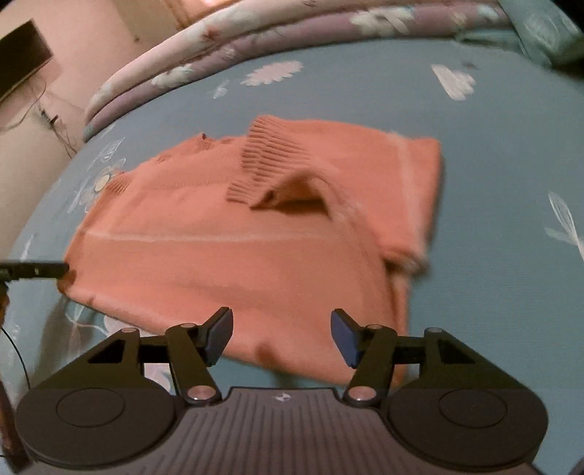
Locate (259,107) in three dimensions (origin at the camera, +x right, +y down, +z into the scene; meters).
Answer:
(-0.040, -0.252, 0.431)

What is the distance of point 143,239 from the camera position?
0.301 m

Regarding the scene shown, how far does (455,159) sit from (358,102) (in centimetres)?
17.8

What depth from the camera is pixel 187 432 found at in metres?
0.044

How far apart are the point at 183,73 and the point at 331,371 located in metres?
0.978

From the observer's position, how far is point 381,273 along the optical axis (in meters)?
0.169

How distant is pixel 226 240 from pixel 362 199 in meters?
0.125

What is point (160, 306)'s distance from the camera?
0.775 ft

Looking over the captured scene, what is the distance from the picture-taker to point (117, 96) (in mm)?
882

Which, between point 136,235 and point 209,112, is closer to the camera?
point 136,235

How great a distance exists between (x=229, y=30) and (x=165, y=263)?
0.748 meters

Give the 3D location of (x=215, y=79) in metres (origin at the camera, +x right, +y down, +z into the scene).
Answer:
(-0.196, -0.507, 0.669)

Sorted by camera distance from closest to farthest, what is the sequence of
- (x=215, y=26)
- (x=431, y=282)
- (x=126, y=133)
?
(x=431, y=282) < (x=215, y=26) < (x=126, y=133)

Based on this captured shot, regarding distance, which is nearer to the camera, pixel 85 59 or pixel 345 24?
pixel 345 24

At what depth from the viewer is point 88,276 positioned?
1.028 ft

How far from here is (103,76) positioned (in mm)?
1421

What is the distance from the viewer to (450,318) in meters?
0.161

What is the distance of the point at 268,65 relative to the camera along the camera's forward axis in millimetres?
580

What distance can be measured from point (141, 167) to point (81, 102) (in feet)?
5.718

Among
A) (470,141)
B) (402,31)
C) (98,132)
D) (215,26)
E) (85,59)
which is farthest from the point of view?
(85,59)

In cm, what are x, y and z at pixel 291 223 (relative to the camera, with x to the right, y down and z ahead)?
(0.7, -2.3, 22.7)

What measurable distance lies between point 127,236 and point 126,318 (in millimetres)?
121
